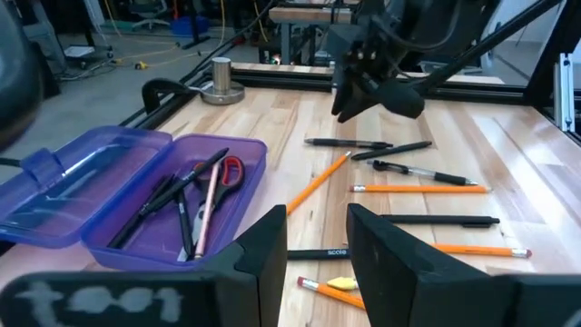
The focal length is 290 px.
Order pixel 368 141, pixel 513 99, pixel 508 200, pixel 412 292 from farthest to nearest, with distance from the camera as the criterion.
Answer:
pixel 513 99
pixel 368 141
pixel 508 200
pixel 412 292

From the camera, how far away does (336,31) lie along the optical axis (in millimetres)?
358

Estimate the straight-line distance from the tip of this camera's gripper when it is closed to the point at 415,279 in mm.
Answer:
52

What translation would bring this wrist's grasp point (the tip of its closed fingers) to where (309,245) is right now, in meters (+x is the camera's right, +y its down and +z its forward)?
(0.008, 0.066, 0.207)

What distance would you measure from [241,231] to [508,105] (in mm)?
622

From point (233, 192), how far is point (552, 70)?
65.0 cm

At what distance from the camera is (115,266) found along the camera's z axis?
0.278 meters

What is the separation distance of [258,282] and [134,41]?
211.02 inches

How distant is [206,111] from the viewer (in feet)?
1.955

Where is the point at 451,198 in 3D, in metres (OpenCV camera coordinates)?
(0.206, 0.042, 0.379)

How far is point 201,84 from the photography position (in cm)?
67.5

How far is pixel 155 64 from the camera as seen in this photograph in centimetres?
360.6

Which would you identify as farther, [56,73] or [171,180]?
[56,73]

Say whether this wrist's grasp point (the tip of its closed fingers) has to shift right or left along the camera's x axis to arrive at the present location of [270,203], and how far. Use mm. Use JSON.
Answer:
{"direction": "left", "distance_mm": 38}

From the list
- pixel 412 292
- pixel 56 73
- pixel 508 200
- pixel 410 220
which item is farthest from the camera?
pixel 56 73

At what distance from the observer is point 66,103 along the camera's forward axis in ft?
8.921

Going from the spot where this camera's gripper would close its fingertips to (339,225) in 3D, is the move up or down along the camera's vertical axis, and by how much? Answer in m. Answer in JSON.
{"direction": "down", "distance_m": 0.049}

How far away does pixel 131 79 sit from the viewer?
3.237 meters

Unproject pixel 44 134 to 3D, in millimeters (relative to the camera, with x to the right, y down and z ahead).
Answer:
(-1886, -240, 2215)

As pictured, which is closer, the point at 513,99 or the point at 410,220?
the point at 410,220

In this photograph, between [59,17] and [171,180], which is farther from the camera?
[59,17]

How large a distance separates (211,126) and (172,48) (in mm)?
4271

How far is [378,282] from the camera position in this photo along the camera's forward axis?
0.256 feet

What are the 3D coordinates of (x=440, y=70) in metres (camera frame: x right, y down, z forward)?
(0.315, -0.204, 0.620)

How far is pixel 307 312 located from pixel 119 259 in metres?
0.176

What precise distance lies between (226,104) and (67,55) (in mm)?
3958

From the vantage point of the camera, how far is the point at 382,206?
366mm
